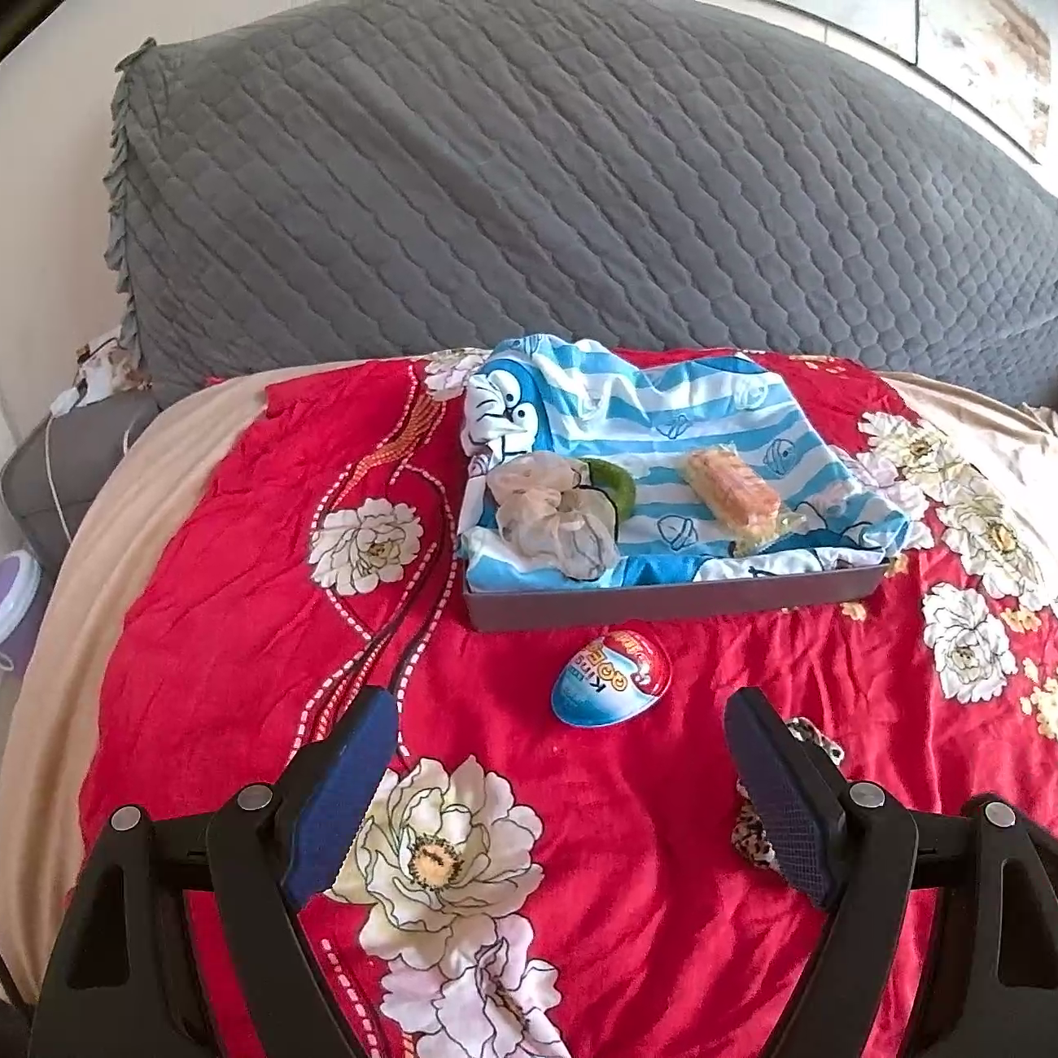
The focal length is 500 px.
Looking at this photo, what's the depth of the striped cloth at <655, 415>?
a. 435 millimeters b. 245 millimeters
a
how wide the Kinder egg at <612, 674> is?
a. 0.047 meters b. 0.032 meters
a
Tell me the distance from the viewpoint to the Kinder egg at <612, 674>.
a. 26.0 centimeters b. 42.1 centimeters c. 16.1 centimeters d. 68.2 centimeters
a
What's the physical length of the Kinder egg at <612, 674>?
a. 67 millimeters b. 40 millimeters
a
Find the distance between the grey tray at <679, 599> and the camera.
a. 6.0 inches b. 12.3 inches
b
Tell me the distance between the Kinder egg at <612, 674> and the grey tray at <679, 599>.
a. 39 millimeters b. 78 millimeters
b
